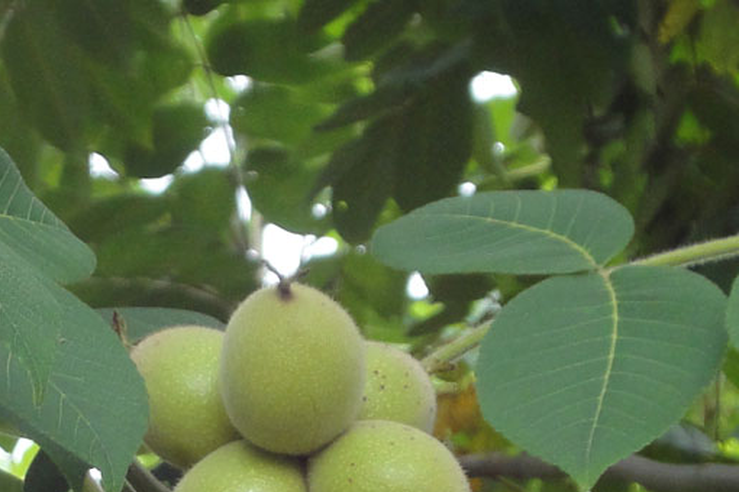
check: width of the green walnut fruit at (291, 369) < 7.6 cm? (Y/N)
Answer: Y
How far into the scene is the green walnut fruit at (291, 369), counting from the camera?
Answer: It's 45.4 cm away.
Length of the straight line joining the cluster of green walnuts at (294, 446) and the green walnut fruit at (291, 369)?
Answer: Just about 2.3 cm.
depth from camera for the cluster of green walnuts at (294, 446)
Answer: Depth: 46.7 cm.
